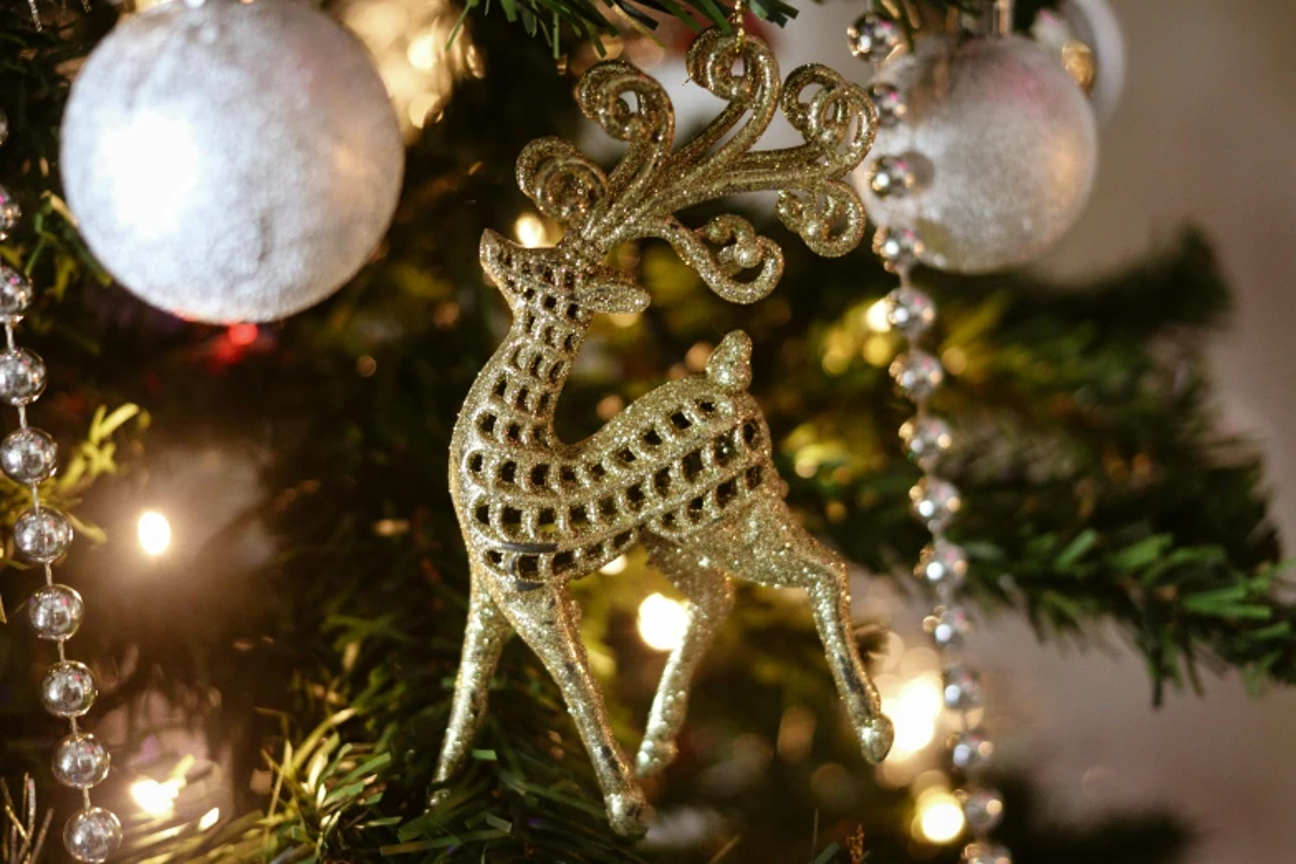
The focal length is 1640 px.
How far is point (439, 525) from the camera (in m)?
0.363
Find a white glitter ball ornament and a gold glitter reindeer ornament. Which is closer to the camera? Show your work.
White glitter ball ornament: at (984, 151), depth ≈ 33.2 cm
Gold glitter reindeer ornament: at (662, 434), depth ≈ 29.3 cm
Compare the depths: 29.3 < 33.2
Answer: gold glitter reindeer ornament
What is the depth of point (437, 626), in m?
0.354
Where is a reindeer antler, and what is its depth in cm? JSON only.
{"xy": [710, 163], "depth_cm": 29.2}
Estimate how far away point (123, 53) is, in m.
0.274
